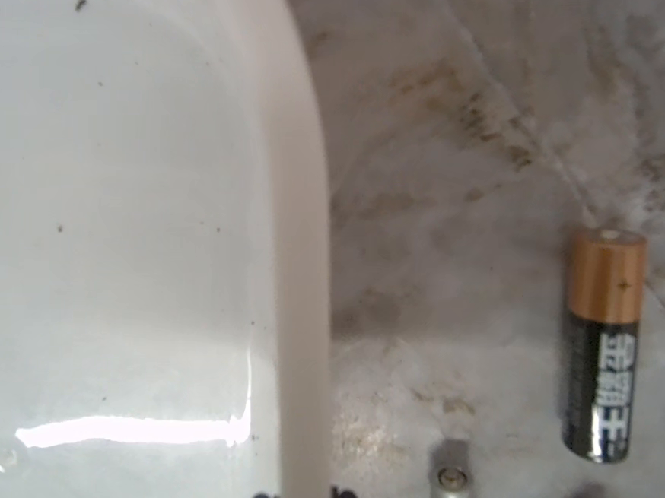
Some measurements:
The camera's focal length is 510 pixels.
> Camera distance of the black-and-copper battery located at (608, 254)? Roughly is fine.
11 centimetres
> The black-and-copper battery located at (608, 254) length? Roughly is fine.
5 centimetres
